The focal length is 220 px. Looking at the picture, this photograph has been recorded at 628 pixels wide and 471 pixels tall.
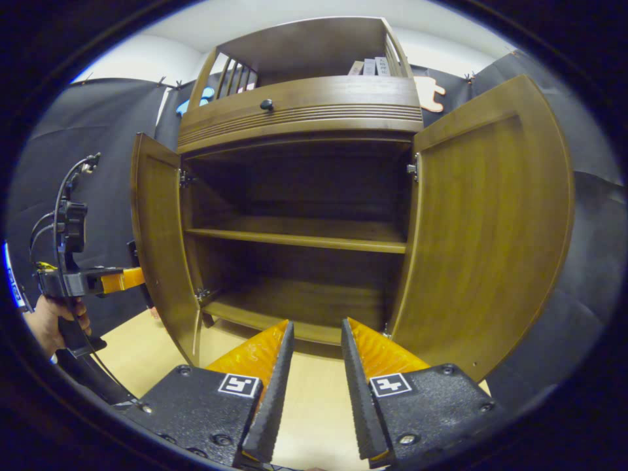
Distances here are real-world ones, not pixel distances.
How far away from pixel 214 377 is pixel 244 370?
1.9 centimetres

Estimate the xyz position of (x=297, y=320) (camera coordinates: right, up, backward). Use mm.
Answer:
(-47, -280, -563)

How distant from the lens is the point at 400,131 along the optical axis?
0.956 feet

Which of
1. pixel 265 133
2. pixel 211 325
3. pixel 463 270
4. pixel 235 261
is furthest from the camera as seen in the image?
pixel 235 261

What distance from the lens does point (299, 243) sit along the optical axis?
0.397 m

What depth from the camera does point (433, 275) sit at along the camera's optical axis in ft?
0.811

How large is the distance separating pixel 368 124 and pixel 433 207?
187 millimetres

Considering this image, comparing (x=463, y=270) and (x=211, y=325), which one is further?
(x=211, y=325)

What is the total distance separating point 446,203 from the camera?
0.214m

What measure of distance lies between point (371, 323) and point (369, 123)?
1.831 ft

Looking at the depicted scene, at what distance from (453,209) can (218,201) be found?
0.612 metres

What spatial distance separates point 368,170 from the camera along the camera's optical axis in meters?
0.611

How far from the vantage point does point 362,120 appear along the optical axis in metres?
0.299

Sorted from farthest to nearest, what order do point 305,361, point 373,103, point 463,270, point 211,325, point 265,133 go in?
point 211,325 > point 305,361 > point 265,133 > point 373,103 > point 463,270

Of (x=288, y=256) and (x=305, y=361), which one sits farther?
(x=288, y=256)

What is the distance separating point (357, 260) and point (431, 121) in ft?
2.787

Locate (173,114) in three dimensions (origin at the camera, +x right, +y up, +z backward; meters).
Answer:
(-0.764, 0.754, -0.767)

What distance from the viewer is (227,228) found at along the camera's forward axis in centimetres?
50.3

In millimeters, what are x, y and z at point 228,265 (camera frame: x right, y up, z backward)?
(-302, -121, -694)

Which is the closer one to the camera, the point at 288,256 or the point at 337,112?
the point at 337,112

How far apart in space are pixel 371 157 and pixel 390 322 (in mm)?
495

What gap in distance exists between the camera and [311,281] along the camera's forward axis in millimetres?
802

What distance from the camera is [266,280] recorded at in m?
0.795
